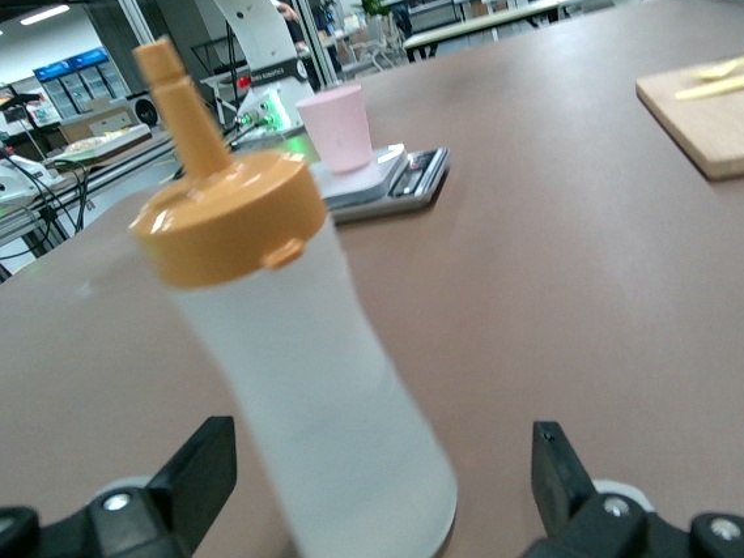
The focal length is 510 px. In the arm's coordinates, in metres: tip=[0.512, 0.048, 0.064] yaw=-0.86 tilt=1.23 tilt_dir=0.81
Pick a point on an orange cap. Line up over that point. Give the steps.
Orange cap: pixel (239, 217)
Going straight down, the gripper lands at: (388, 430)
Gap right in the picture ≈ -0.010 m
Gap up in the picture ≈ -0.004 m
Picture right, in the arm's axes = (cos(yaw), sin(yaw)) = (cos(-0.86), sin(-0.86)) = (0.652, -0.758)
Picture up, in the arm's axes = (-sin(yaw), cos(yaw)) = (0.758, 0.652)
Move = gap right * picture right + gap up * picture up = -0.010 * (0.652, -0.758) + (-0.004) * (0.758, 0.652) = (-0.010, 0.005) m
New position = tip + move = (0.512, 0.048) + (-0.010, 0.005) = (0.502, 0.053) m
Length of the move = sqrt((-0.010)^2 + 0.005^2) = 0.011 m
Lined up to begin with (within 0.02 m)? 0.011 < 0.02, so yes
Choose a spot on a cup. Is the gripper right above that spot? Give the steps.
Cup: pixel (332, 114)
Going straight down, the gripper lands at: (388, 430)
Gap right in the picture ≈ -0.070 m
Gap up in the picture ≈ 0.427 m
Picture right, in the arm's axes = (cos(yaw), sin(yaw)) = (cos(-0.86), sin(-0.86)) = (0.652, -0.758)
Picture up, in the arm's axes = (-sin(yaw), cos(yaw)) = (0.758, 0.652)
Move = gap right * picture right + gap up * picture up = -0.070 * (0.652, -0.758) + 0.427 * (0.758, 0.652) = (0.278, 0.331) m
New position = tip + move = (0.512, 0.048) + (0.278, 0.331) = (0.790, 0.379) m
Length of the move = sqrt(0.278^2 + 0.331^2) = 0.432 m
Lined up (within 0.02 m)? 0.432 >= 0.02, so no
